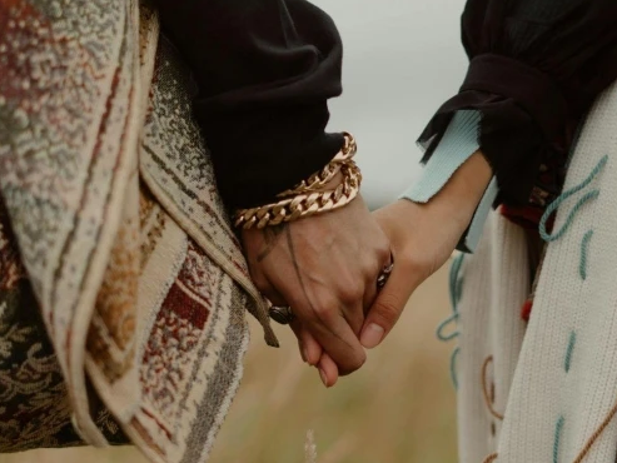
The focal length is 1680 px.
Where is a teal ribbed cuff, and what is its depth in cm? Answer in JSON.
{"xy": [448, 165], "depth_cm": 105.1}
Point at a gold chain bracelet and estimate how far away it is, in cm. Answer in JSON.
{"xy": [309, 194], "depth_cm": 91.7}
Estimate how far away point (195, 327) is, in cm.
85.2
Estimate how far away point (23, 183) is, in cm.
75.7
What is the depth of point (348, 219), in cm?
94.2
